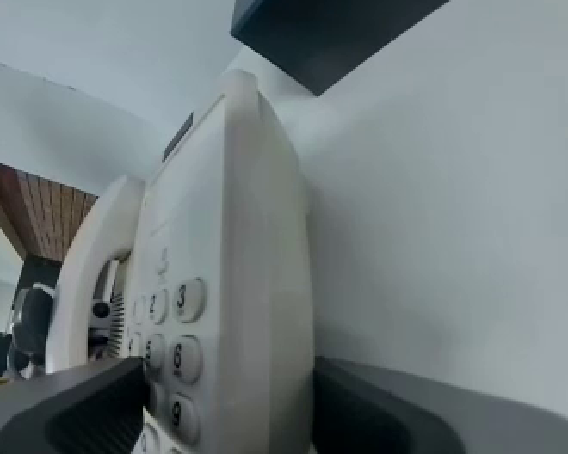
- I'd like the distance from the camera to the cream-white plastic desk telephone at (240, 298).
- 2.6 in.
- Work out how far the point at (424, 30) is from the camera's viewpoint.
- 4.2 in.
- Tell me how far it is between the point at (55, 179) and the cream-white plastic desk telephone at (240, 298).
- 30.2 in.
